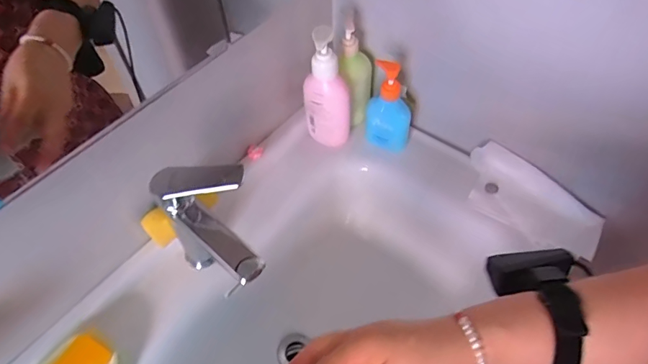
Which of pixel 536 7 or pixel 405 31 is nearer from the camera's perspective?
pixel 536 7

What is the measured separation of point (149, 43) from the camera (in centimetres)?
124.8

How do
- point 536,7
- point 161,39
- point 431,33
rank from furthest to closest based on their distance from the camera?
point 161,39
point 431,33
point 536,7

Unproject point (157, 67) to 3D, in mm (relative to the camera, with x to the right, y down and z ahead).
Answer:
(-499, -342, 1310)

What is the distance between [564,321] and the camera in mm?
320

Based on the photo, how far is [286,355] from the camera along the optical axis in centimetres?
71.9

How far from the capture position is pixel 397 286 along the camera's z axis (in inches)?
29.83

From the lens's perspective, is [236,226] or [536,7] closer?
[536,7]

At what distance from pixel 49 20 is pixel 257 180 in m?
0.368

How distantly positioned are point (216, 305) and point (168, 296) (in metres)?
0.075

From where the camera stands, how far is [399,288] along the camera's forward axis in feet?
2.484

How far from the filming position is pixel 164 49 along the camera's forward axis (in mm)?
1255

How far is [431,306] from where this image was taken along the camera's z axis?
747 mm

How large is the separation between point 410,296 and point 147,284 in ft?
1.393

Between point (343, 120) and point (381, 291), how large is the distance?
0.300 m

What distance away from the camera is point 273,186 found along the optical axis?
0.744 m

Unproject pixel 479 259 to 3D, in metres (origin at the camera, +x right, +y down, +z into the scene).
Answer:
(0.255, 0.127, 0.720)

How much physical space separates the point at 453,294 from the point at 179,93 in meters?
0.553

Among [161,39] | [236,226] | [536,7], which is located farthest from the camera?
[161,39]

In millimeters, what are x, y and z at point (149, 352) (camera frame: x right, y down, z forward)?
(-250, 245, 628)

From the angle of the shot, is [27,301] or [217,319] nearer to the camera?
[27,301]

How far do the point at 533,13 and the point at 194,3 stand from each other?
2.479ft

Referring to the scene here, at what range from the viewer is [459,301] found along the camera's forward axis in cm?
73.4
